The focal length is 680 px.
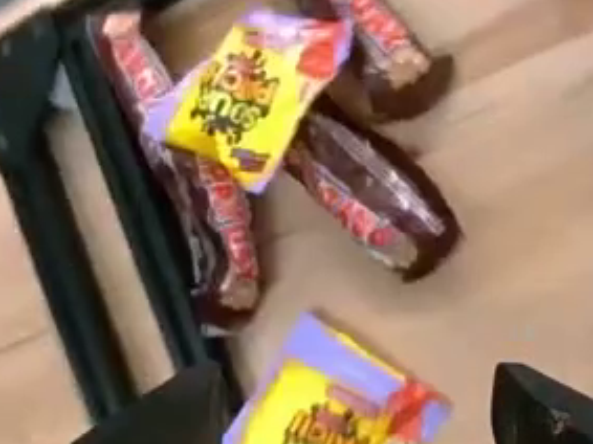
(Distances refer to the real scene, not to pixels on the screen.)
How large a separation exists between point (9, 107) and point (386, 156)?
0.19 m

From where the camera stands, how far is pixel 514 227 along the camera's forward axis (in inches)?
11.07

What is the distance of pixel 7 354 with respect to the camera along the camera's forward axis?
0.36 metres

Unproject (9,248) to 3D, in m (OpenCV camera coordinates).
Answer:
(-0.149, 0.014, 0.353)

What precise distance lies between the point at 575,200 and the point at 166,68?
0.18 metres

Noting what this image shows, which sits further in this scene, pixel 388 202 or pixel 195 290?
pixel 195 290

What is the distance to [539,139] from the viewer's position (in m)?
0.28

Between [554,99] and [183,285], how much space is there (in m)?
0.18

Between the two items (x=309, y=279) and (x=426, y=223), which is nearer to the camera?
(x=426, y=223)

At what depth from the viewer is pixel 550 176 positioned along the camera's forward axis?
27.7cm

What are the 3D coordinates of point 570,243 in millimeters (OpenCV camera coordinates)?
(111, 9, 274)

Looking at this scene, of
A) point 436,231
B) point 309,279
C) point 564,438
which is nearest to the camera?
point 564,438

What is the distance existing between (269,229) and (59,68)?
12.7 cm

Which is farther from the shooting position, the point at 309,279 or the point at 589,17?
the point at 309,279

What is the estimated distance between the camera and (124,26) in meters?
0.31

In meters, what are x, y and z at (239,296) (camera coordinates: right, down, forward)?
(-0.025, 0.034, 0.302)

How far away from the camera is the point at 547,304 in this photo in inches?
10.87

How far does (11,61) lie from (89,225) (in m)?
0.09

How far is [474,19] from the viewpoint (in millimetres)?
288

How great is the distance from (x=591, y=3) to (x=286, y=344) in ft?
0.62

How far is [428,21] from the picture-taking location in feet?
0.96

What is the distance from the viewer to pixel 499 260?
11.13 inches

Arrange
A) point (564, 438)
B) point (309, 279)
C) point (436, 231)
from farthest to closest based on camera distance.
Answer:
point (309, 279) → point (436, 231) → point (564, 438)
